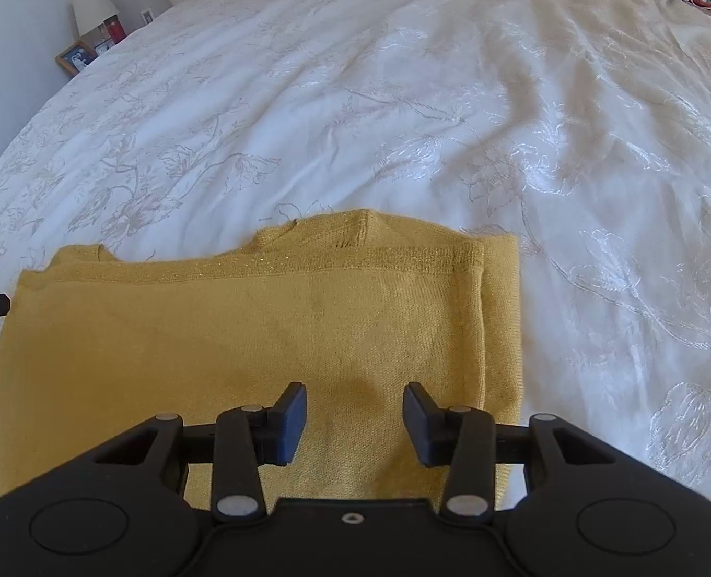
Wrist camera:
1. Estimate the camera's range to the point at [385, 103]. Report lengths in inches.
12.6 in
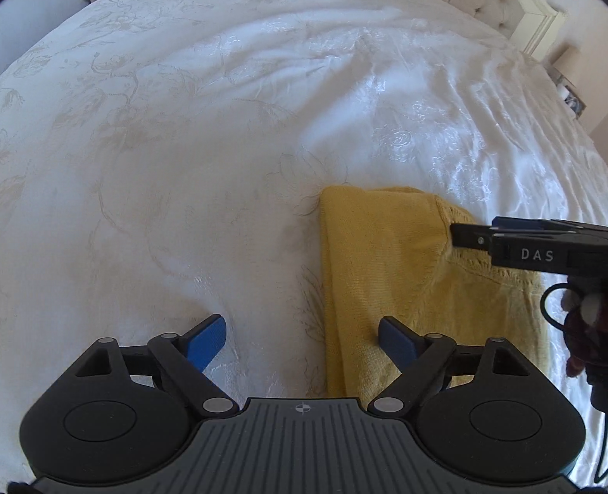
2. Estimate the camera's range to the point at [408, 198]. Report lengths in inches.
8.6 in
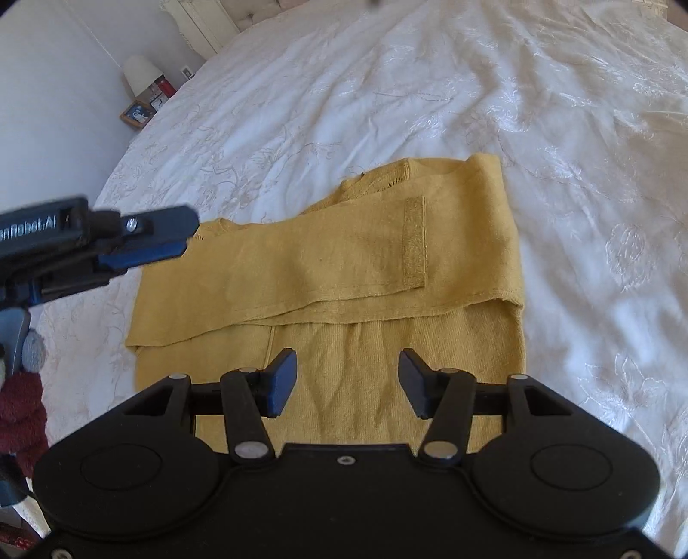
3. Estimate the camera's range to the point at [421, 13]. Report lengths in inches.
22.1 in
